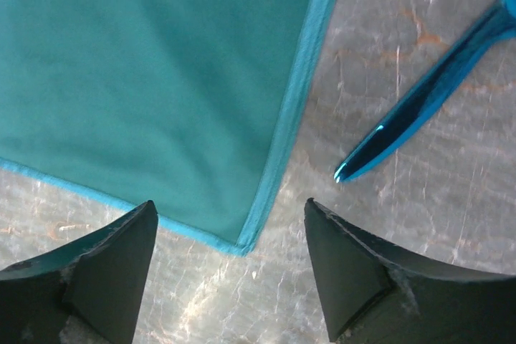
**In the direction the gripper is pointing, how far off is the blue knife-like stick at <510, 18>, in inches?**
2.2

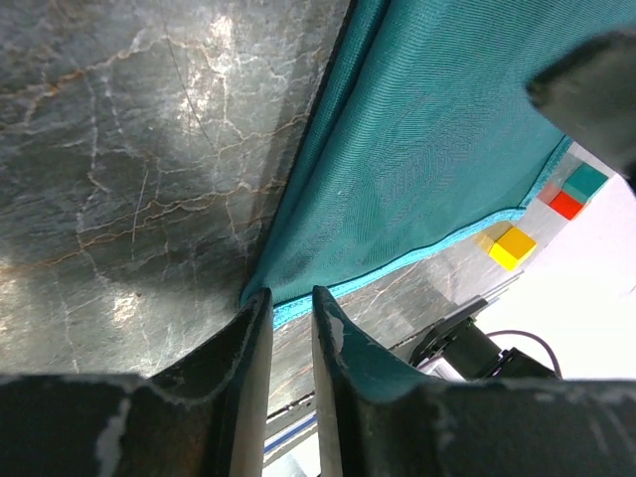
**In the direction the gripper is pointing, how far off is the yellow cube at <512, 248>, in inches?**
6.0

